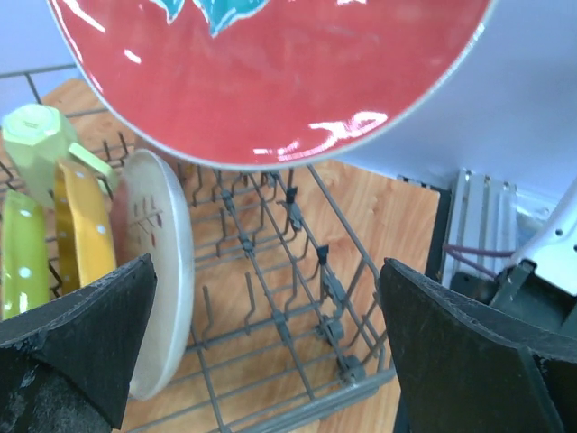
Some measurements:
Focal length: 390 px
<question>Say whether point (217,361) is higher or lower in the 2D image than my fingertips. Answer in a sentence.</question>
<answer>In the 2D image, point (217,361) appears lower than the fingertips.</answer>
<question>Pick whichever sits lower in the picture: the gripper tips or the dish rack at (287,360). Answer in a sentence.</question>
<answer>The dish rack at (287,360) is lower in the picture.</answer>
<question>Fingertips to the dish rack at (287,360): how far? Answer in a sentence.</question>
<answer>That's about 0.307 meters.</answer>
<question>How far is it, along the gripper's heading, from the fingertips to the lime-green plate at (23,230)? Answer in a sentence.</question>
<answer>It's 0.081 meters.</answer>
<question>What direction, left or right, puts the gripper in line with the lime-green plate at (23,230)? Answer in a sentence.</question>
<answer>Pretty sure it's left.</answer>
